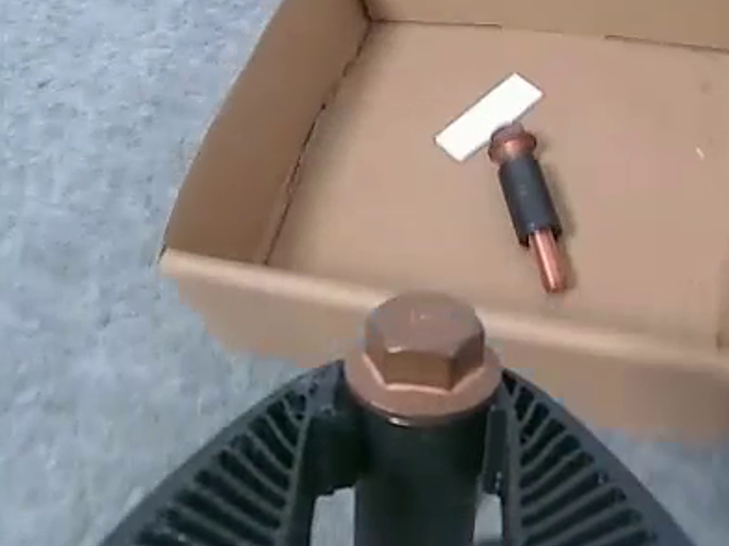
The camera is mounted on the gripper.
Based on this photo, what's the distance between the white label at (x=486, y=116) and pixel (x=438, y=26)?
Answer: around 0.062 metres
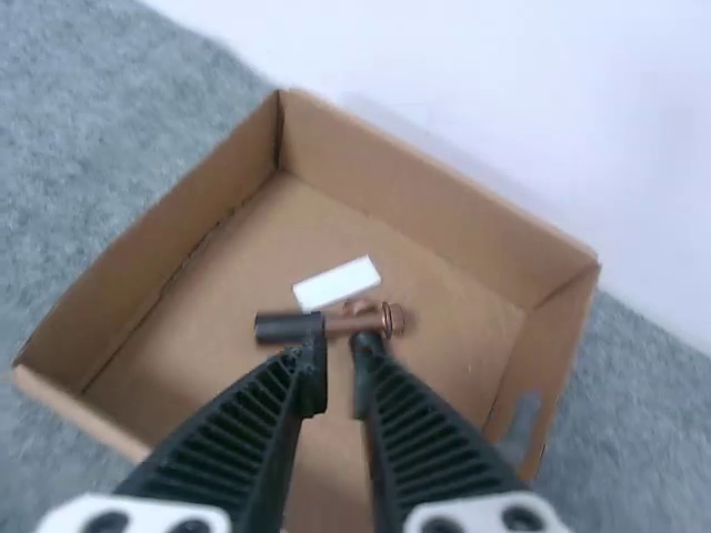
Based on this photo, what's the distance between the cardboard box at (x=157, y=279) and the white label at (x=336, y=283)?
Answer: around 0.094 metres
